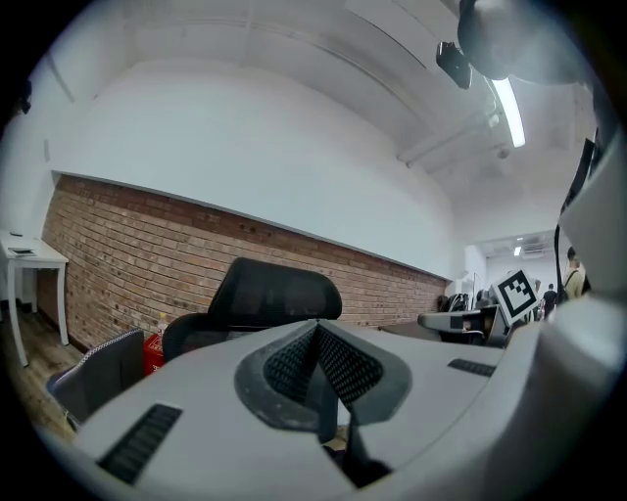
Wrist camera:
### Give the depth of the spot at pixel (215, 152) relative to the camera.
71.5 cm.

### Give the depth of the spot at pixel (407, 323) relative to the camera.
142.4 cm.

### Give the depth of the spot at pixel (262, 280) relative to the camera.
32.6 cm.

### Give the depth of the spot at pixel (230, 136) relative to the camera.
75.6 cm.

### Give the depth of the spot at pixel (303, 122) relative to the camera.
100.0 cm.

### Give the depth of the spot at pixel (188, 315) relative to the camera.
23.2 cm.

